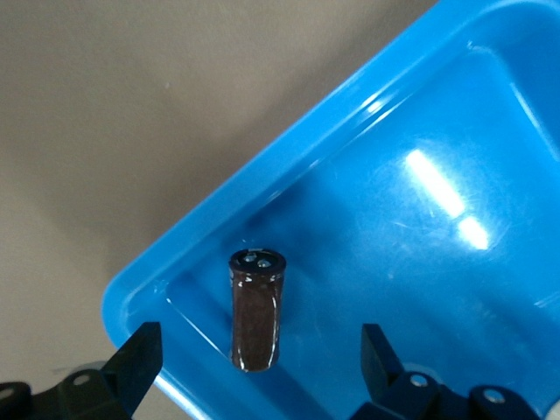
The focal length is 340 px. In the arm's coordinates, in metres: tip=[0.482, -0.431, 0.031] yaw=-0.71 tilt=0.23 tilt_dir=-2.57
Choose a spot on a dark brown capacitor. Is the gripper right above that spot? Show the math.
Dark brown capacitor: at (256, 311)
Where the gripper would land: (263, 329)
Gap right in the picture ≈ -0.003 m
Gap up in the picture ≈ 0.010 m
Picture right, in the arm's axes = (cos(yaw), sin(yaw)) = (cos(-0.71), sin(-0.71)) = (0.758, -0.652)
Picture up, in the arm's axes = (-sin(yaw), cos(yaw)) = (0.652, 0.758)
Move = gap right × picture right + gap up × picture up = -0.003 × (0.758, -0.652) + 0.010 × (0.652, 0.758) = (0.004, 0.010) m
New position = tip + move = (0.482, -0.431) + (0.004, 0.010) = (0.486, -0.421) m
Length of the move = √(0.004² + 0.010²) = 0.011 m
Lined up (within 0.02 m)? 0.011 < 0.02, so yes
